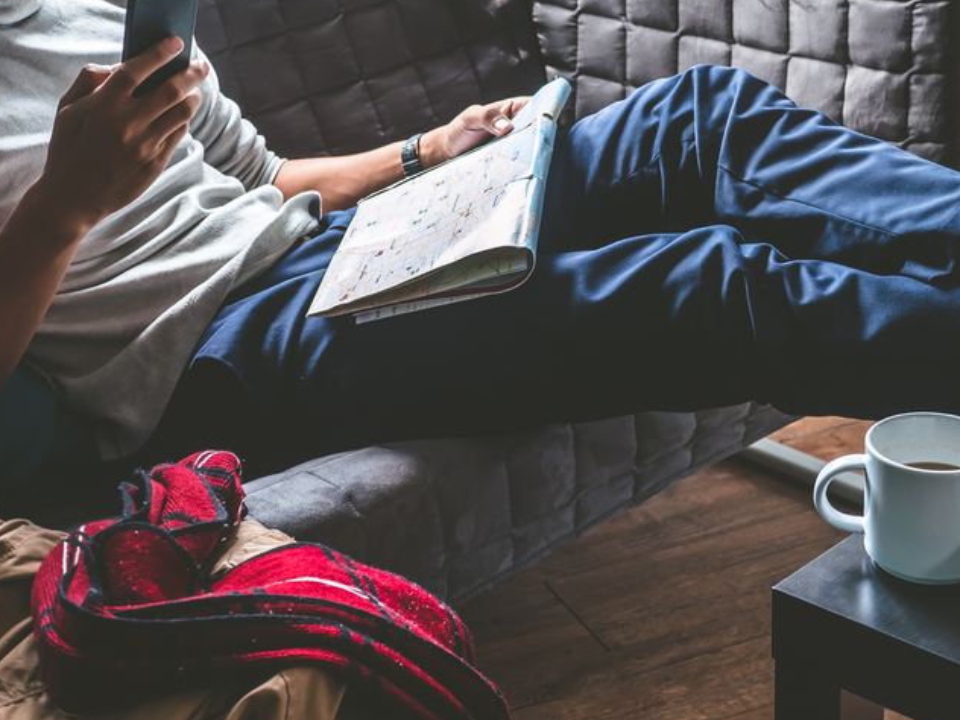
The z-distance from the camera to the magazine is 1.50 meters.
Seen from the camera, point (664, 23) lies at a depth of 1.94 meters.
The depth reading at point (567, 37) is 2.03 meters.
